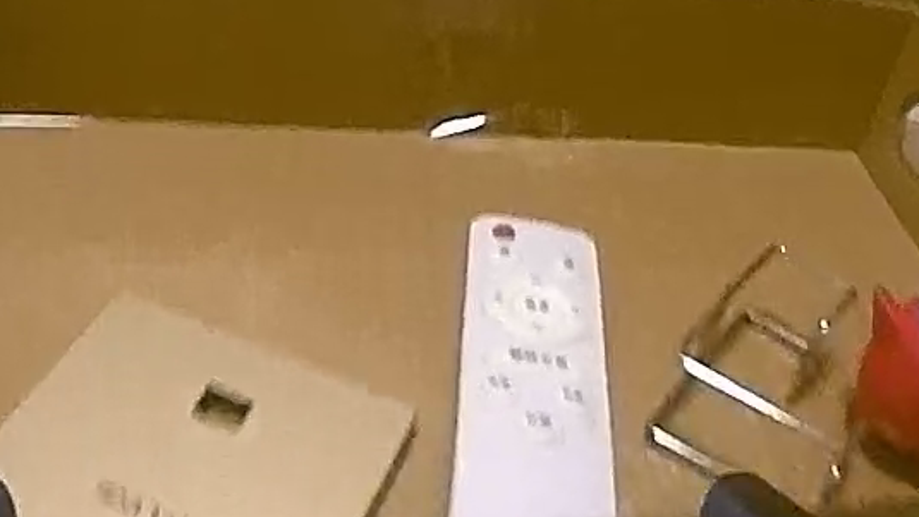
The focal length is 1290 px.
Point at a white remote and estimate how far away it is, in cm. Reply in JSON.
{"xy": [533, 437], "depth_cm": 30.9}
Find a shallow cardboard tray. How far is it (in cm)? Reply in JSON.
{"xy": [219, 141], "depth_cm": 40.9}
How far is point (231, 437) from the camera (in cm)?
30.2
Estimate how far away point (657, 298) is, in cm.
38.1
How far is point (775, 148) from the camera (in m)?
0.454
